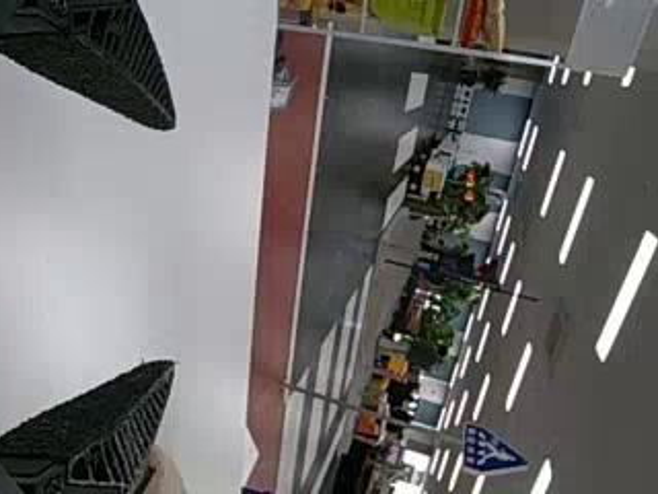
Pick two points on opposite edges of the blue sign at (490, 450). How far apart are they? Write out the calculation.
True size ≈ 37.9 cm
Edge pixels: (463, 450), (513, 450)
Size in pixels = 513 - 463 = 50 px
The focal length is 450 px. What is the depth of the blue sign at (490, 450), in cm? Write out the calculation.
Depth = focal length · true size / size in pixels = 450 · 37.9 / 50 = 341.1 cm
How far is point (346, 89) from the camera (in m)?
3.550
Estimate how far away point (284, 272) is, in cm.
320.4
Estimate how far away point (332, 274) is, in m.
4.533
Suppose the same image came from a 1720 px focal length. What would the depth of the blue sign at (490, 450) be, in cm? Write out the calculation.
Depth = focal length · true size / size in pixels = 1720 · 37.9 / 50 = 1303.8 cm
